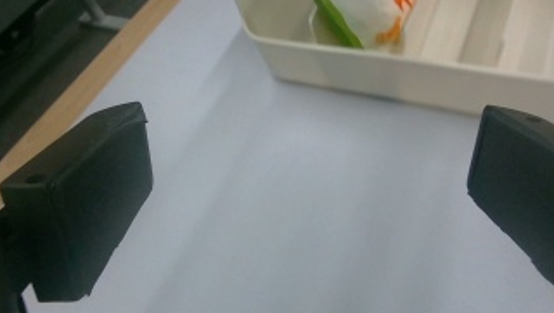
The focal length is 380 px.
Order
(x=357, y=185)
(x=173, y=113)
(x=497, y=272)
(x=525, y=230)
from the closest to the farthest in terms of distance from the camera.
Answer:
1. (x=525, y=230)
2. (x=497, y=272)
3. (x=357, y=185)
4. (x=173, y=113)

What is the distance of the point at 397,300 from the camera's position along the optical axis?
19.2 centimetres

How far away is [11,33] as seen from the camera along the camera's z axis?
1.718 meters

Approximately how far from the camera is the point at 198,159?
10.87 inches

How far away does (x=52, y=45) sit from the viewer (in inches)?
66.69

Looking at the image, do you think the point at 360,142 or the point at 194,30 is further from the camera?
the point at 194,30

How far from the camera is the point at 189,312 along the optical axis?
0.217 metres

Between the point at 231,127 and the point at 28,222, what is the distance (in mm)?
223

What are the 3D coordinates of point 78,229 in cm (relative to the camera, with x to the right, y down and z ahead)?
(-3.6, 1.3, 7.0)

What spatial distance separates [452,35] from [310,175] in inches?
5.91

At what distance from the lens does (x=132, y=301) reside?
23.0 centimetres

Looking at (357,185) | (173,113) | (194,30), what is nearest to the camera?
(357,185)

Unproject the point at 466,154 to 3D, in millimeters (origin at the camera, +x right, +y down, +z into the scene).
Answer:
(115, -1, 224)

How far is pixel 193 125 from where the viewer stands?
297 mm

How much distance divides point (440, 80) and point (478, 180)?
0.449ft

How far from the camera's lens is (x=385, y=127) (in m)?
0.248

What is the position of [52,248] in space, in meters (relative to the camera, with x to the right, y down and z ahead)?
(-0.039, 0.016, 0.066)

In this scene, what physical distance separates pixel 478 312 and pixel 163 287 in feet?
0.563

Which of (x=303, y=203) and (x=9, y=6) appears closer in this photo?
(x=303, y=203)

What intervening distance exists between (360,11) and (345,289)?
0.157m

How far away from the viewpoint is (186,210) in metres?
0.255

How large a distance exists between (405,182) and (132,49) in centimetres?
31.6

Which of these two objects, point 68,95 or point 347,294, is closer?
point 347,294
